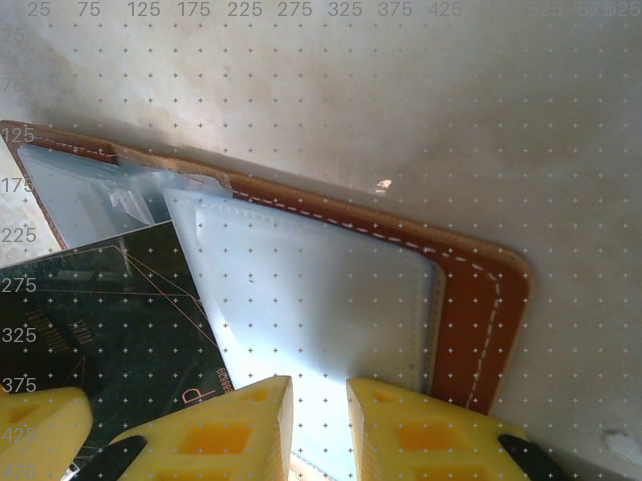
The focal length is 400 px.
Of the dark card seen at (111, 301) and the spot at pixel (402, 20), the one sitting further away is the dark card seen at (111, 301).
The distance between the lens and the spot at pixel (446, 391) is 76 mm.
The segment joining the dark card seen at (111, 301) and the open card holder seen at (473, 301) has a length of 87 mm.
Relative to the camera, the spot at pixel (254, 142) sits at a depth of 76 mm.
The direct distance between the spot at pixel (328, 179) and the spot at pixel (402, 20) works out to 28 mm.
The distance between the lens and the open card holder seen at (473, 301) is 63 mm.
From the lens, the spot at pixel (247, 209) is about 76 mm away.
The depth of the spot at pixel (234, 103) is 73 mm.
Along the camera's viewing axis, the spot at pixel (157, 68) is 81 mm out.
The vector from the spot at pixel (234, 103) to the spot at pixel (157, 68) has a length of 22 mm.
